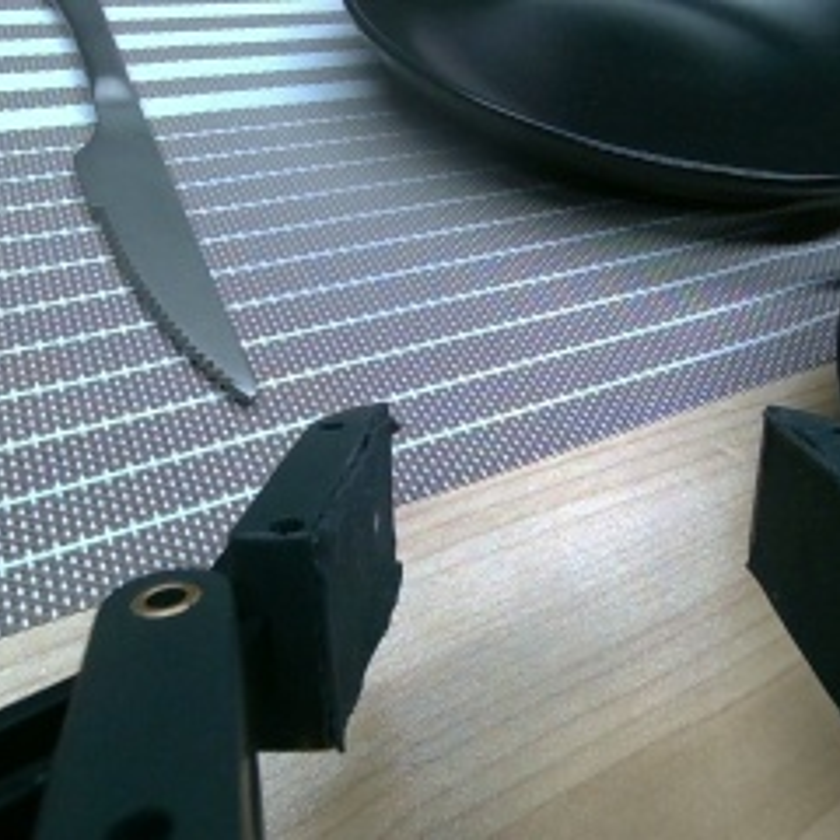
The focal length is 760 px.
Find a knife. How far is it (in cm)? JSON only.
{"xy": [127, 183], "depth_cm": 18.9}
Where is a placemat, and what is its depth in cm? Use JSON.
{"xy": [512, 302], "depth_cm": 18.3}
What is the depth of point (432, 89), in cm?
20.3
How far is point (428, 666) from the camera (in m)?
0.12
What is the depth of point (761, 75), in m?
0.28
